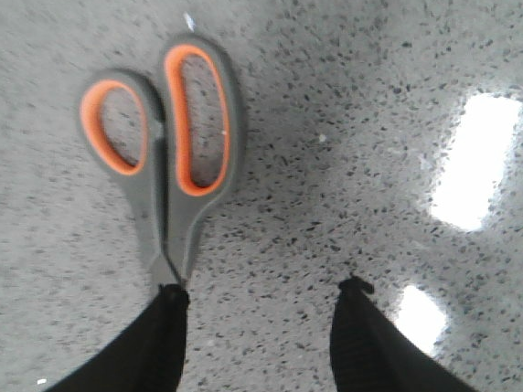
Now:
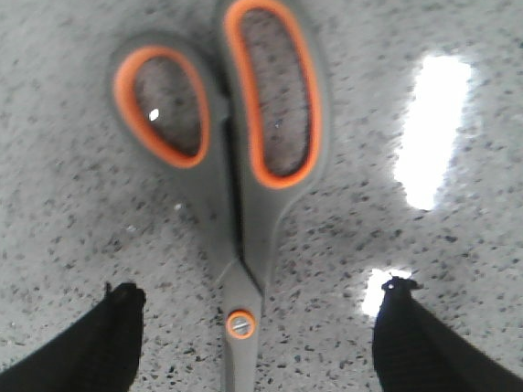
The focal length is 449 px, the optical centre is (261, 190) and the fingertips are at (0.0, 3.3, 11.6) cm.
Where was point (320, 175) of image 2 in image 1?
[229, 188]
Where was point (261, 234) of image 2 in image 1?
[180, 233]
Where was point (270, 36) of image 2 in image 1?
[204, 75]
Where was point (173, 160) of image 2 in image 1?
[119, 169]
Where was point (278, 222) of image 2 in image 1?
[194, 224]
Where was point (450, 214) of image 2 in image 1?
[335, 227]
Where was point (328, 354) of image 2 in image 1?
[234, 342]
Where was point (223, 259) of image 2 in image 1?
[151, 252]
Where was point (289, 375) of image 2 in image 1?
[201, 357]
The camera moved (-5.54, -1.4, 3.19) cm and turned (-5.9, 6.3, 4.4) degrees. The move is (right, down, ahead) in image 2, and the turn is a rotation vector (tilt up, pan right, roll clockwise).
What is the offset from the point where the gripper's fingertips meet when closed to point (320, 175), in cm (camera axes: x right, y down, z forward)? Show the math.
Match in image 1: (229, 188)
Lens distortion: small
Without the rotation = (229, 188) rotated by (5.9, -6.3, -4.4) degrees = (177, 146)
Shift in x = 177 - 320 = -143 px
Pixels from centre = 177 - 261 = -84 px
Depth = (focal length · move right - pixels from centre · move ahead) / shift = (449 · (-5.54) - (-84) · 3.19) / (-143) = (-2487.46 - (-267.96)) / (-143) = -2219.5 / (-143) = 15.5 cm
Right of the camera = (x - centre x) · depth / focal length = (320 - 261) · 15.5 / 449 = 2.0 cm
Down from the camera = (y - centre y) · depth / focal length = (175 - 190) · 15.5 / 449 = -0.5 cm
From the fingertips = (right, down, depth) - fingertips = (2.0, -0.5, 15.5) - (0.0, 3.3, 11.6) = (2.0, -3.8, 3.9) cm
Between the fingers? no
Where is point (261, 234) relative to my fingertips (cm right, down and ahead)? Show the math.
Match in image 1: (180, 233)
Lens distortion: small
Without the rotation = (180, 233) rotated by (5.9, -6.3, -4.4) degrees = (130, 195)
Shift in x = 130 - 261 = -131 px
Pixels from centre = 130 - 261 = -131 px
Depth = (focal length · move right - pixels from centre · move ahead) / shift = (449 · (-5.54) - (-131) · 3.19) / (-131) = (-2487.46 - (-417.89)) / (-131) = -2069.57 / (-131) = 15.8 cm
Right of the camera = (x - centre x) · depth / focal length = (261 - 261) · 15.8 / 449 = 0.0 cm
Down from the camera = (y - centre y) · depth / focal length = (234 - 190) · 15.8 / 449 = 1.5 cm
From the fingertips = (right, down, depth) - fingertips = (0.0, 1.5, 15.8) - (0.0, 3.3, 11.6) = (0.0, -1.8, 4.2) cm
Between the fingers? no
